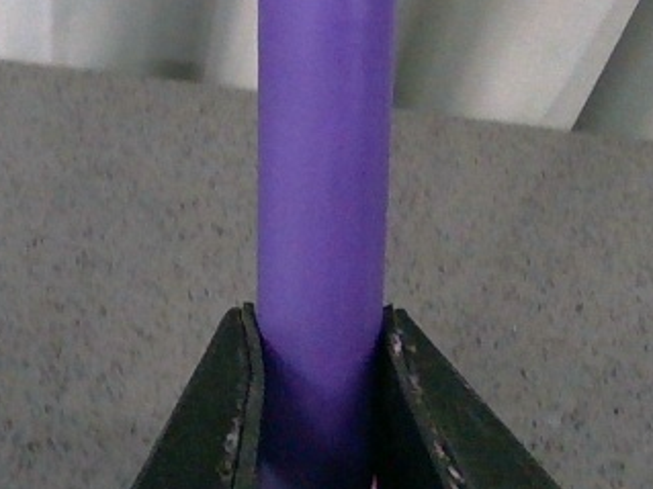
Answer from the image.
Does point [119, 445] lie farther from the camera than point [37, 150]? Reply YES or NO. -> NO
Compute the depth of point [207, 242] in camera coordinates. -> 319 mm
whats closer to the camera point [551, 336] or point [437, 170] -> point [551, 336]
